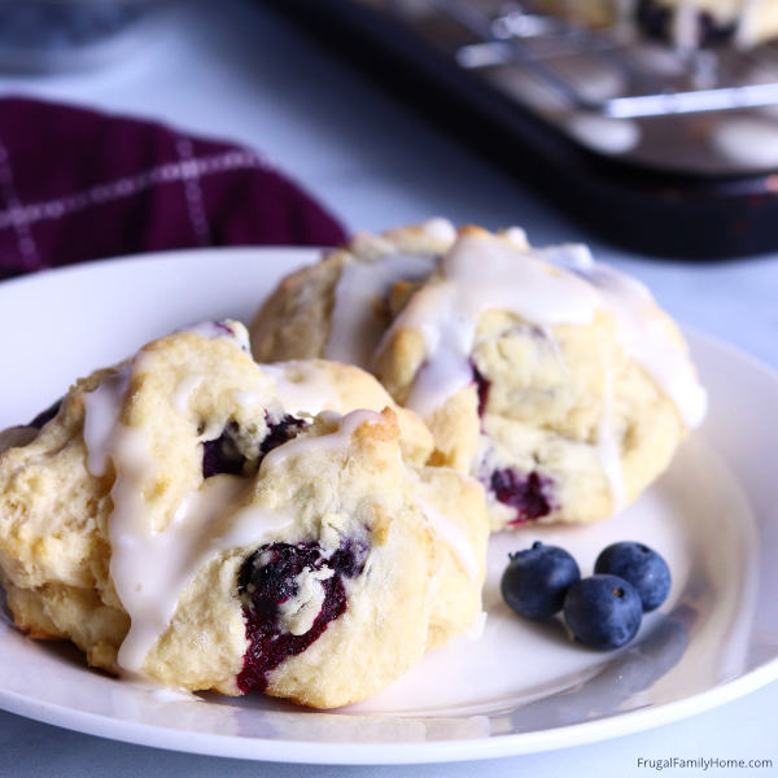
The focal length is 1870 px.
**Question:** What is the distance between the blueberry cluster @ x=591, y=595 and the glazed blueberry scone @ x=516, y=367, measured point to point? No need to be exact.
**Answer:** The glazed blueberry scone @ x=516, y=367 lies at a distance from the blueberry cluster @ x=591, y=595 of about 50 millimeters.

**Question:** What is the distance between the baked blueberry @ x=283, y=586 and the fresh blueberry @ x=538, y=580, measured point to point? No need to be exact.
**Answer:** The fresh blueberry @ x=538, y=580 lies at a distance from the baked blueberry @ x=283, y=586 of about 58 millimeters.

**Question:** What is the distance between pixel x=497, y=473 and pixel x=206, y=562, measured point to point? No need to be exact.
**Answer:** Pixel x=206, y=562 lies at a distance from pixel x=497, y=473 of about 78 millimeters.

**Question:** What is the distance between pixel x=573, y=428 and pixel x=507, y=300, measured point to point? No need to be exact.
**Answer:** Pixel x=507, y=300 lies at a distance from pixel x=573, y=428 of about 28 millimeters.

